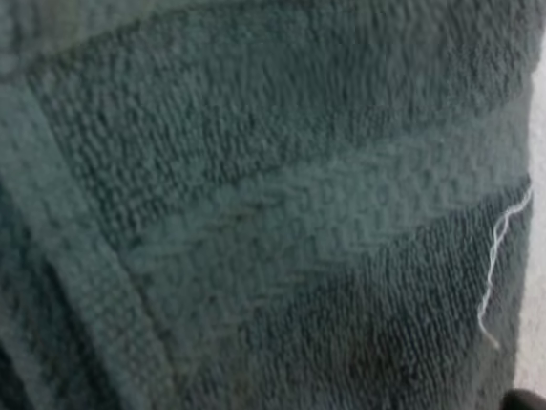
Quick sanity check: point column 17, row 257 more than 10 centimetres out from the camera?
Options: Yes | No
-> No
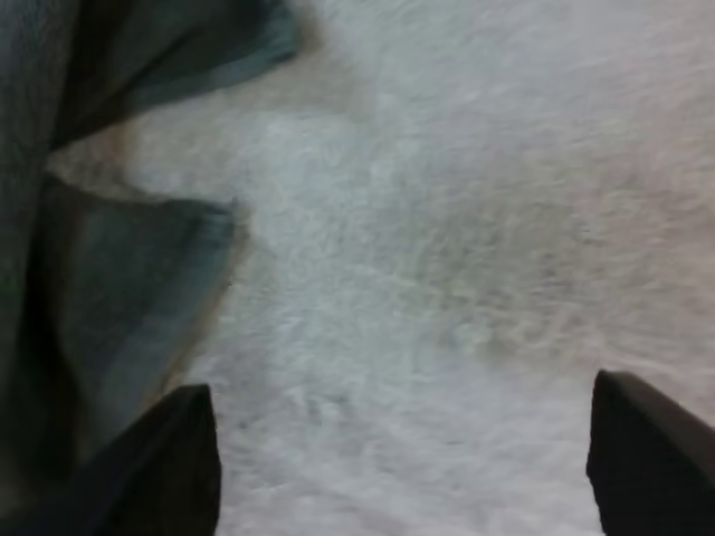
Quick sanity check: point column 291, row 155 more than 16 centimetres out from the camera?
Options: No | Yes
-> Yes
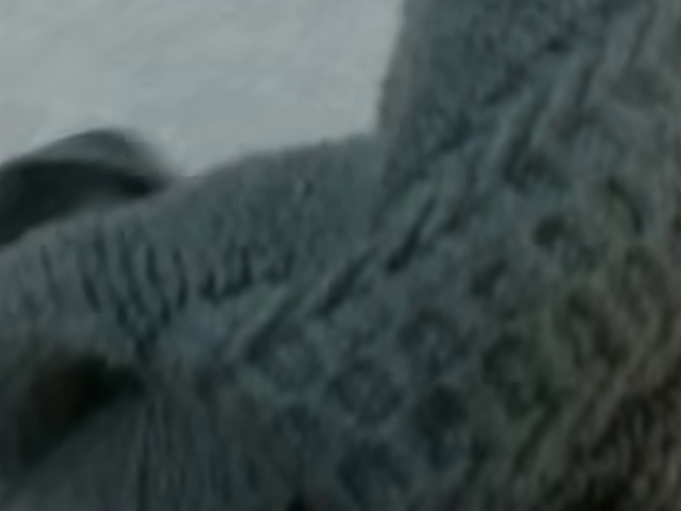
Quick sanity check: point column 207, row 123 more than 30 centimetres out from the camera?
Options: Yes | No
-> Yes
